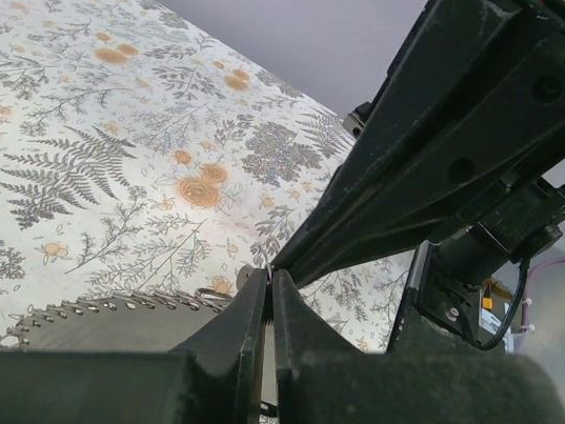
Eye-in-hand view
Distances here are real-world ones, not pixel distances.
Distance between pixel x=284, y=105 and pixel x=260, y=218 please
Somewhere around 0.281 metres.

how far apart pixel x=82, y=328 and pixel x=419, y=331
approx 0.321 metres

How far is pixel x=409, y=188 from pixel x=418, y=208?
Just about 0.007 metres.

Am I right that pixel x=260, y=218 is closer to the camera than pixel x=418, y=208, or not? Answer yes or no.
no

